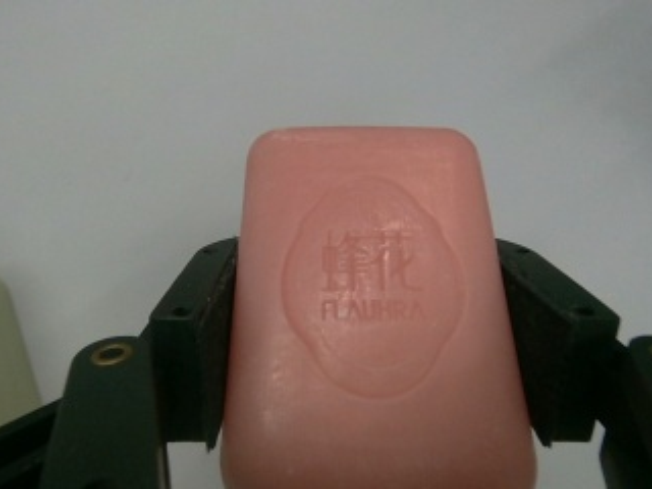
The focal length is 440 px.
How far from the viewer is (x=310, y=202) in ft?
0.289

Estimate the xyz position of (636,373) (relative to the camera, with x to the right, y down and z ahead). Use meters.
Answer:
(0.044, 0.018, 0.064)

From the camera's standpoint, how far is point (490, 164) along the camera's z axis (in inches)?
8.53

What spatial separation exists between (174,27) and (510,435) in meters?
0.286

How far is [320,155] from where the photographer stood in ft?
0.304

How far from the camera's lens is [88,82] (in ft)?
0.806

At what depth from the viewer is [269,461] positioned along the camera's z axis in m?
0.070

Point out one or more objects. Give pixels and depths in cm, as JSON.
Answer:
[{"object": "pink soap bar", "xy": [375, 306], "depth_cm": 7.9}]

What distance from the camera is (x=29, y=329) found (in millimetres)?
174

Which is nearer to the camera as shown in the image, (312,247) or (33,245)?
(312,247)

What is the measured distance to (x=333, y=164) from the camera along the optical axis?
9.2cm

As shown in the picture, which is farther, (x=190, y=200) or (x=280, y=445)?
(x=190, y=200)

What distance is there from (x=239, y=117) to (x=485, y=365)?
0.193 m

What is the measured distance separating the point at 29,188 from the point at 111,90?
7.2cm

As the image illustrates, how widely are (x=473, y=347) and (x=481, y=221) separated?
2.6cm

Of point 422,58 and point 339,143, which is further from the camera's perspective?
point 422,58

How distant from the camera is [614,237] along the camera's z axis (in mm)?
196

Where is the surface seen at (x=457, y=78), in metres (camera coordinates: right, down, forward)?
(0.073, -0.092, 0.247)
